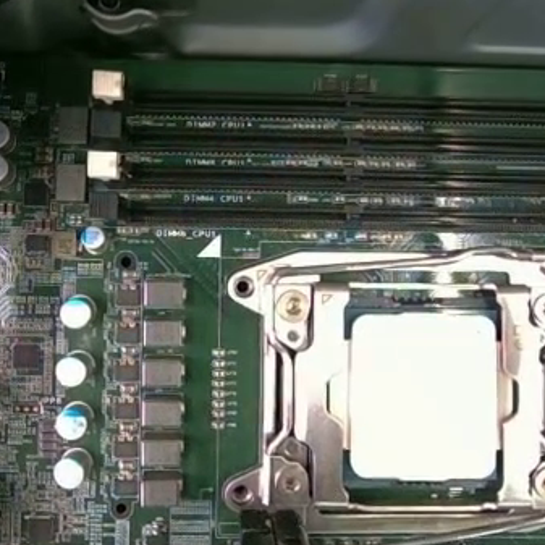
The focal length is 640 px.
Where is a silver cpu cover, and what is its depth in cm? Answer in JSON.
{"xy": [416, 376], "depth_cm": 16.6}
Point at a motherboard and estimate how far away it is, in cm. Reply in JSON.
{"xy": [405, 306], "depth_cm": 17.0}
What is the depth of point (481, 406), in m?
0.166
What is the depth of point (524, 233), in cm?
17.5
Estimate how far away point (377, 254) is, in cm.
17.4
